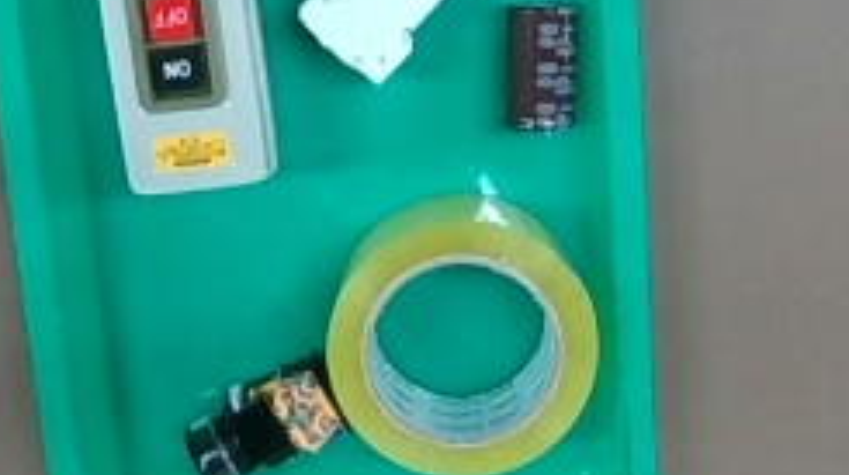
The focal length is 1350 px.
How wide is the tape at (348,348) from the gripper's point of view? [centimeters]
around 11.3 centimeters
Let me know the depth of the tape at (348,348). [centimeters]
around 54.9 centimeters
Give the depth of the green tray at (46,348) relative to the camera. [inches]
around 22.7 inches
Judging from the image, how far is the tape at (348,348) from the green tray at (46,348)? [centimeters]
around 13.3 centimeters
